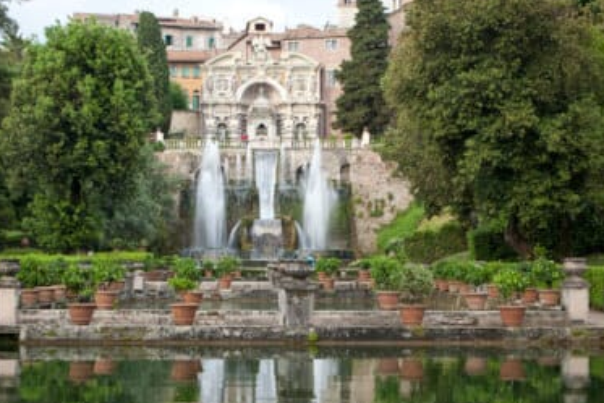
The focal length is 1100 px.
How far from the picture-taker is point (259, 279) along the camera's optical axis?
3610 cm

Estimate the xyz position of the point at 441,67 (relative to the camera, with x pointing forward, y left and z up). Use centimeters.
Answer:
(3041, -381, 368)

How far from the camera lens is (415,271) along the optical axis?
22343 mm

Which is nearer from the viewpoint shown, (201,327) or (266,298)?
(201,327)

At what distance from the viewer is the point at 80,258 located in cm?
3135

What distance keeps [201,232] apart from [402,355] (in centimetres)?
4290

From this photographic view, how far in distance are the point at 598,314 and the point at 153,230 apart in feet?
83.1

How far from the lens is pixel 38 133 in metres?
36.2

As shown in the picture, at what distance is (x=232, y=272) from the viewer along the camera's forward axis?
35.4 meters

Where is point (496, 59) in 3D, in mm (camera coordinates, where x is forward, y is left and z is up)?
(29776, -5192, 3808)

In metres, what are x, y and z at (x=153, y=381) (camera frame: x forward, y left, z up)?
(13.16, 1.80, -2.18)

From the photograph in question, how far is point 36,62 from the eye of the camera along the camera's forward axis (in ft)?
122

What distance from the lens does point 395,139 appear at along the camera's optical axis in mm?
36321

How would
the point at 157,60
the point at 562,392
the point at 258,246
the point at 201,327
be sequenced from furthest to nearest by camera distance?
1. the point at 157,60
2. the point at 258,246
3. the point at 201,327
4. the point at 562,392

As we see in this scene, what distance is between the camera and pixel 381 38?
6707 cm

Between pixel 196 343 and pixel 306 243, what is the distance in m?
40.9

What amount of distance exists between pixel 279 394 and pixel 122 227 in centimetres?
3156

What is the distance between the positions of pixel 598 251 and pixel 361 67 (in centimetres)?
3313

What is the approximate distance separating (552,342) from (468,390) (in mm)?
6585

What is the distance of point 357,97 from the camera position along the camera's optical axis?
6884 centimetres

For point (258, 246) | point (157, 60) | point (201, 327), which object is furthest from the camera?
point (157, 60)
